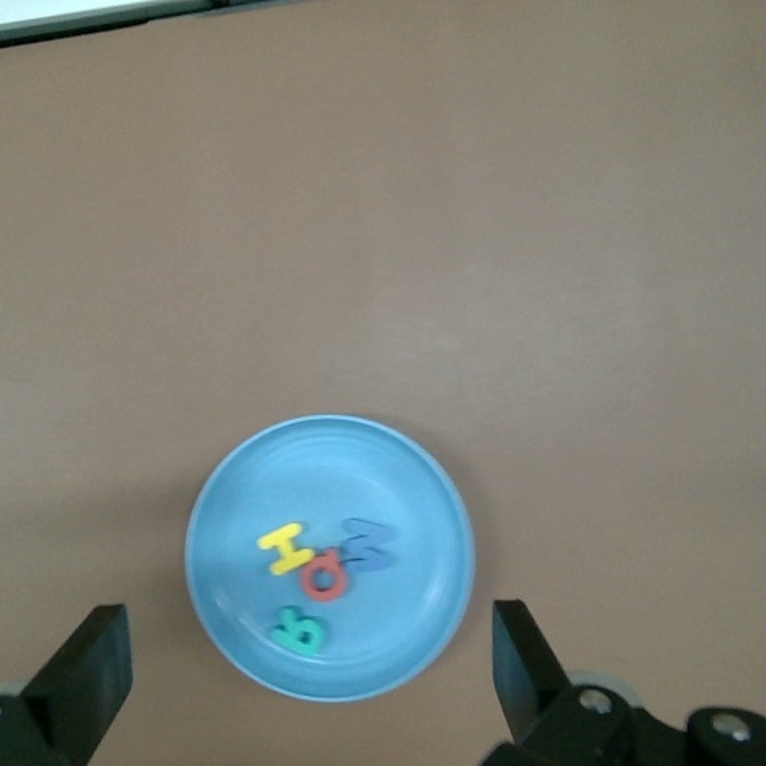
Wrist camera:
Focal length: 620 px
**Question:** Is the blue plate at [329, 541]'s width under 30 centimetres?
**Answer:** Yes

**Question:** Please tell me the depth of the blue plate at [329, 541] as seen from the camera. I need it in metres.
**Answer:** 0.44 metres

